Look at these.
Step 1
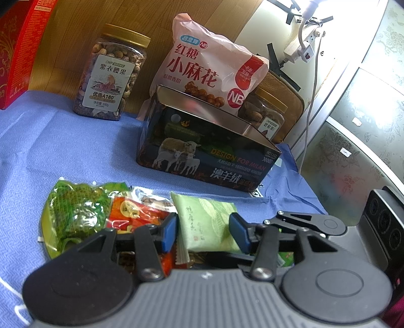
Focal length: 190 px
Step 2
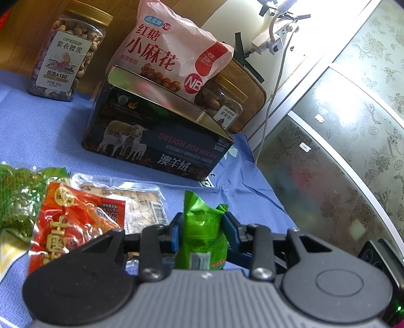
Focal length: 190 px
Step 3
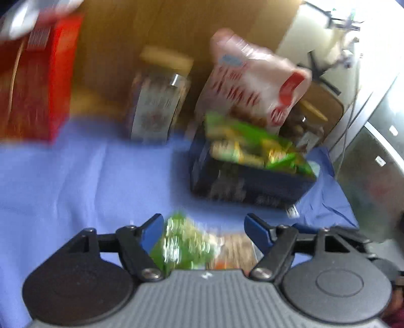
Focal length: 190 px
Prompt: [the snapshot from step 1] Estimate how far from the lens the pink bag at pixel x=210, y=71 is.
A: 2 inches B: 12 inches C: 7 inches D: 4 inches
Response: B: 12 inches

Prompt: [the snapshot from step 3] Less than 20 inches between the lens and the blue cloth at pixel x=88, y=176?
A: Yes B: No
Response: A: Yes

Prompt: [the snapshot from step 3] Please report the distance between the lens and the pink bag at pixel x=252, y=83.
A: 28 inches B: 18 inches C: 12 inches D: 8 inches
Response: C: 12 inches

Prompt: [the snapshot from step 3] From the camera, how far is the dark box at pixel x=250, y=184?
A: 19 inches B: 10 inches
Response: B: 10 inches

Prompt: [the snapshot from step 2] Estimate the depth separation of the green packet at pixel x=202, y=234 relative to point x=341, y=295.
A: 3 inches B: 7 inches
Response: A: 3 inches

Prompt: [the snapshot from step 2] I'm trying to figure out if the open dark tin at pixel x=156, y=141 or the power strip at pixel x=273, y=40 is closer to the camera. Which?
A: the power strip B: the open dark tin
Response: B: the open dark tin

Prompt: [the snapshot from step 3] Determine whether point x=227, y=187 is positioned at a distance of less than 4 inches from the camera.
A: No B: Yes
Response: A: No

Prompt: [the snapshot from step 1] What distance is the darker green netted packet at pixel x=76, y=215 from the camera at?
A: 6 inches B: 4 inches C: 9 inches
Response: B: 4 inches

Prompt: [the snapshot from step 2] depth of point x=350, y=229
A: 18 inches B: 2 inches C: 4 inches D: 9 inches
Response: A: 18 inches

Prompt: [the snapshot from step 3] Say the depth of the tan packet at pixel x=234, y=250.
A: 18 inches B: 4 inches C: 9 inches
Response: C: 9 inches

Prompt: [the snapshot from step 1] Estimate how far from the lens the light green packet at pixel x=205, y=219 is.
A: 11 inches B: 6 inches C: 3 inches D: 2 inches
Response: B: 6 inches

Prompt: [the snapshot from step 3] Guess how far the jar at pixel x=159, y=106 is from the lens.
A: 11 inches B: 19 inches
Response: A: 11 inches

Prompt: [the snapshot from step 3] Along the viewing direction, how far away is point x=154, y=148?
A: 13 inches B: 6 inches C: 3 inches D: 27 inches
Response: A: 13 inches

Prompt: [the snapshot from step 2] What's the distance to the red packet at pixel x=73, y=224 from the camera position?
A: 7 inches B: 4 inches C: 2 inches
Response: B: 4 inches

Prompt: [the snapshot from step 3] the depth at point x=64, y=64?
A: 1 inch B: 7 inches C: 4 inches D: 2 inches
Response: B: 7 inches

